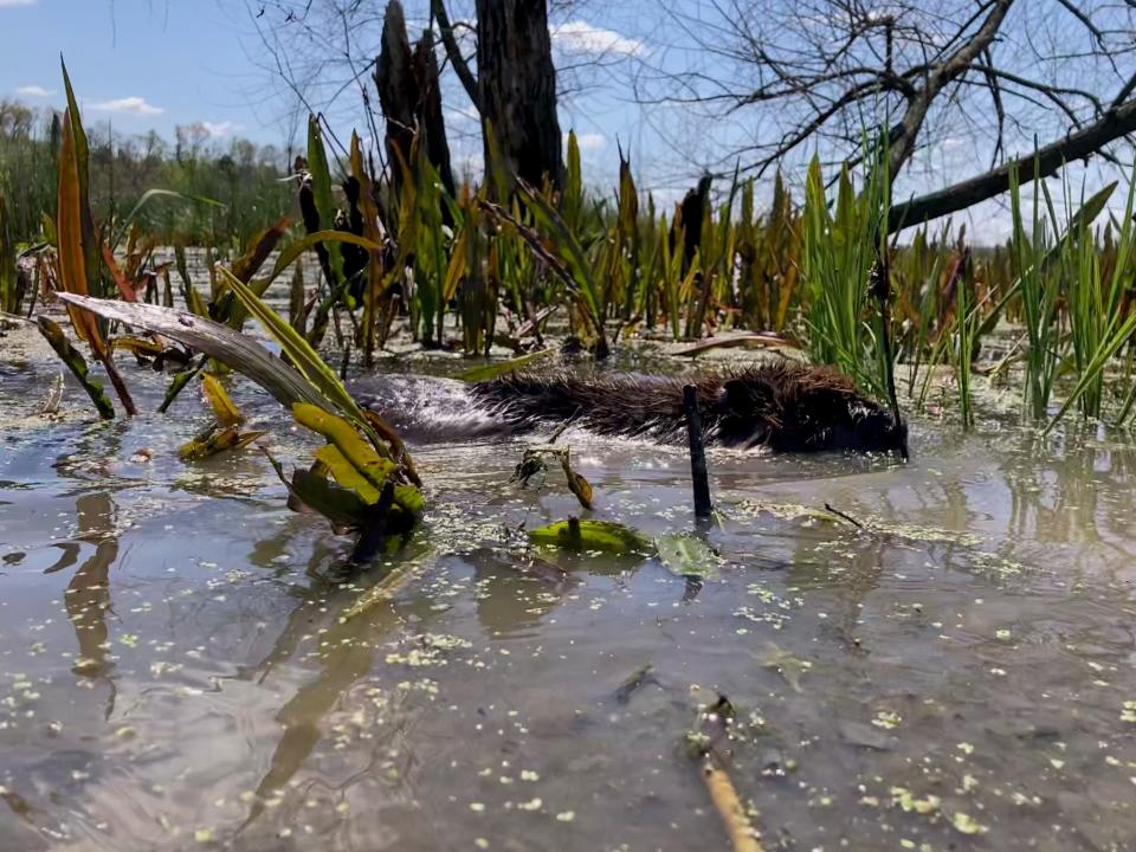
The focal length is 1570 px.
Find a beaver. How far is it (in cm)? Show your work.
Position in the image: (579, 400)
Edge pixels: (58, 294), (904, 430)
Span in the image = √((904 − 58)² + (430 − 294)²) = 857 px
Real span ≈ 96.6 cm
Distance = focal length × real span ÷ span in the image = 1570 × 96.6 ÷ 857 = 177.0 cm
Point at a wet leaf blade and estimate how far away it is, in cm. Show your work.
Position in the image: (591, 536)
Edge pixels: (529, 531), (650, 542)
Span in the image = √((650 − 529)² + (542 − 531)²) = 121 px
Real span ≈ 9.4 cm
Distance = focal length × real span ÷ span in the image = 1570 × 9.4 ÷ 121 = 122.0 cm
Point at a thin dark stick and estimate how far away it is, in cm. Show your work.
Position in the image: (697, 452)
Edge pixels: (689, 385), (704, 516)
Span in the image = √((704 − 689)² + (516 − 385)²) = 132 px
Real span ≈ 11.1 cm
Distance = focal length × real span ÷ span in the image = 1570 × 11.1 ÷ 132 = 132.0 cm
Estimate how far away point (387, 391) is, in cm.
188.0
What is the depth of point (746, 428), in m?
1.747
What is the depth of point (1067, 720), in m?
0.962
